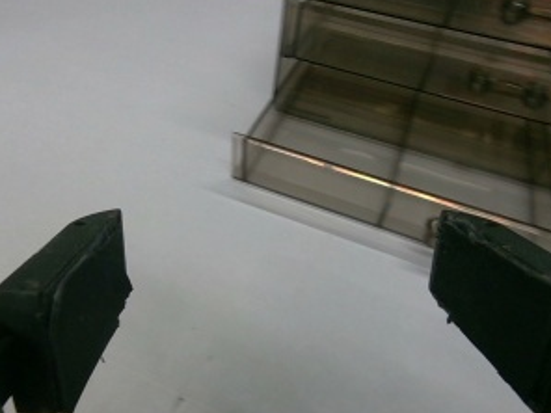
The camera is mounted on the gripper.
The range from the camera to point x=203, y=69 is 29.1 cm.
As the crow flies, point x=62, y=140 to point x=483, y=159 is 24.5 cm.
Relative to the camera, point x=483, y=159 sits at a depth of 24.9 cm.
